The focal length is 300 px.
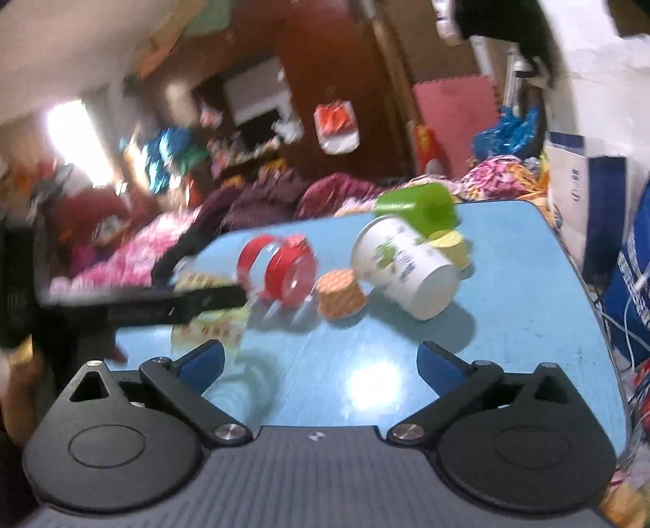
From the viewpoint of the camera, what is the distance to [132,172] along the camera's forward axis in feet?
11.285

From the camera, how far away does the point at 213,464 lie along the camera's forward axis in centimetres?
4.5

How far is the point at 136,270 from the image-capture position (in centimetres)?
148.2

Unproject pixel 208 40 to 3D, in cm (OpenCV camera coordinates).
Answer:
(-123.2, -252.3, 240.3)

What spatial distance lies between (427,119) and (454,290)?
2860 mm

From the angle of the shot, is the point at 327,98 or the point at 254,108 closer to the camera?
the point at 327,98

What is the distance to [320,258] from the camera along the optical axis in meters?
0.403

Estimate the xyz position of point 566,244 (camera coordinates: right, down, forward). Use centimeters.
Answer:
(66.8, -7.8, 62.6)

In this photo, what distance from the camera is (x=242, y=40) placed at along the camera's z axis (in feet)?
7.503

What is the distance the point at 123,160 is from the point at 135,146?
0.309 meters

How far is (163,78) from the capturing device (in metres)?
2.906

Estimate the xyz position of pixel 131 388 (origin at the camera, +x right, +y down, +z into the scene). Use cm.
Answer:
(-5.7, 3.5, 7.3)

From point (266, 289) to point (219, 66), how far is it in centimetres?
334.4

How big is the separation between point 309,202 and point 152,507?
1.379 m

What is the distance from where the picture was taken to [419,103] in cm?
246.4

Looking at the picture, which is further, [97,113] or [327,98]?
[97,113]

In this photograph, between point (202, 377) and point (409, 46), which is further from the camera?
point (409, 46)

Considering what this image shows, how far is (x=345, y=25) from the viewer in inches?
75.20

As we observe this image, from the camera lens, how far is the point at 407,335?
0.239 metres

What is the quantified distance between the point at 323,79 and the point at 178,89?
1999mm

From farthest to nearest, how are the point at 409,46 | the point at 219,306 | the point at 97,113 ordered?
1. the point at 97,113
2. the point at 409,46
3. the point at 219,306

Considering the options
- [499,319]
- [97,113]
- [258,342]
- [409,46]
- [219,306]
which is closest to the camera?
[219,306]

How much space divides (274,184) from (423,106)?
191.2cm
